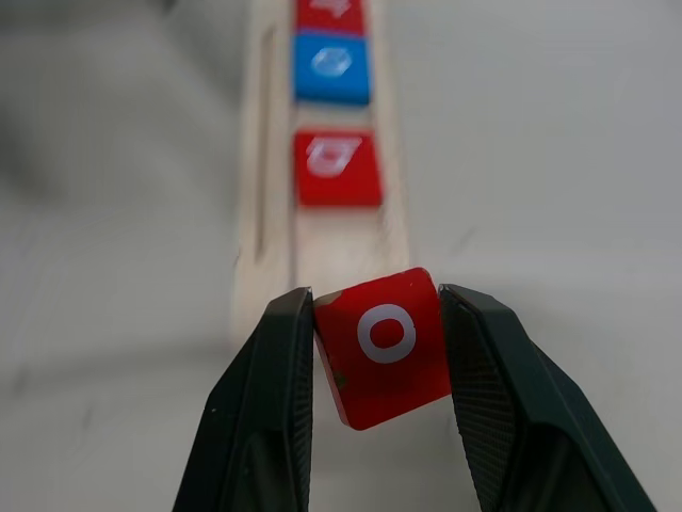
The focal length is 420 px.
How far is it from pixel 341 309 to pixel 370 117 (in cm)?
10.0

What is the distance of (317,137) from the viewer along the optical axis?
154mm

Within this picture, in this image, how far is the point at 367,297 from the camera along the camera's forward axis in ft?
0.318

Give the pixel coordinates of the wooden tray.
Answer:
[320, 250]

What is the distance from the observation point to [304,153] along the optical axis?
0.150 metres

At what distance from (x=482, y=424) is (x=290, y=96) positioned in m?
0.138

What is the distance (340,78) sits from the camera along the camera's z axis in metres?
0.166

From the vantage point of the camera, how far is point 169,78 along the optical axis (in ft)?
0.540

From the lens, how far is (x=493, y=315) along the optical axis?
7.7 cm

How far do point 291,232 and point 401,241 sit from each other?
39 millimetres

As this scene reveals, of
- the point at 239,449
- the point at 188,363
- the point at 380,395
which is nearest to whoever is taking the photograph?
the point at 239,449

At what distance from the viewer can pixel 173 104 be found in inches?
6.32

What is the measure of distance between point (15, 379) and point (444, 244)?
14.1cm

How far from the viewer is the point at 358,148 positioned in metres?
0.155

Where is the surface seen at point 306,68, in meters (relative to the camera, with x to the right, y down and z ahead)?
(-0.012, -0.073, 0.165)

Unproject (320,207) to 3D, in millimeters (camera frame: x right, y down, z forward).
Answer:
(-6, -17, 149)

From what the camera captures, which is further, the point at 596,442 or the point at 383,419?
the point at 383,419

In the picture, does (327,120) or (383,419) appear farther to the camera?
(327,120)
